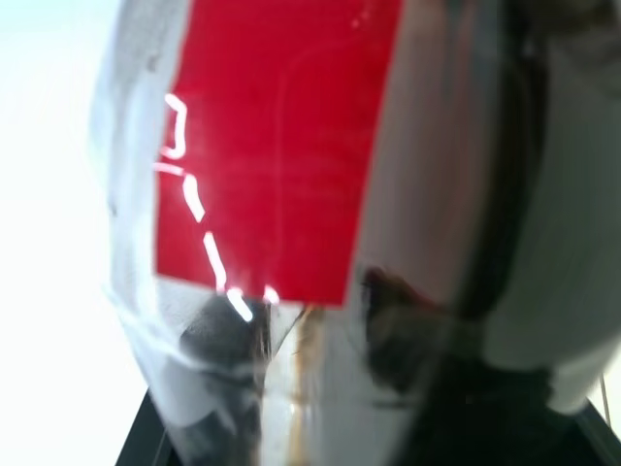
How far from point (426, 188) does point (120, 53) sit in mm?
171

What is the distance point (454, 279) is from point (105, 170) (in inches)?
7.13

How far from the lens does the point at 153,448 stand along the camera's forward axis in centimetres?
6.5

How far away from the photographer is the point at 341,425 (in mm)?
68

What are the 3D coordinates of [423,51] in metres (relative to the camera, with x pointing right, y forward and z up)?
(0.050, 0.165, 0.079)

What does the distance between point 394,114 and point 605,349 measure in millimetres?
132

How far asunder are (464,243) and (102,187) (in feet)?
0.596

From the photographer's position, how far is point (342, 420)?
0.227 feet

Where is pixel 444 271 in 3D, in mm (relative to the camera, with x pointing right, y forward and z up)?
(53, 150, -15)

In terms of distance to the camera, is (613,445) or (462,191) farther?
(462,191)

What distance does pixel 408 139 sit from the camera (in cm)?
15.8

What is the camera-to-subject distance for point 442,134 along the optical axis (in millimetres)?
160

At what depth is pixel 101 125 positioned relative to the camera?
8.03 inches

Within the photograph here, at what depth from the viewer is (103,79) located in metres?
0.210

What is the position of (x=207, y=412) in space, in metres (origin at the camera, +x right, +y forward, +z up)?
(-0.018, 0.069, -0.032)

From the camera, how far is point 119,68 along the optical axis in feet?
0.658

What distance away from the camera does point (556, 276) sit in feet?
0.502

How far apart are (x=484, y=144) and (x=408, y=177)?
3.8 cm

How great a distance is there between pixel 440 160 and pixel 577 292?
7.8 centimetres

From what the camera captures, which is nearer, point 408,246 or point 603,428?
point 603,428
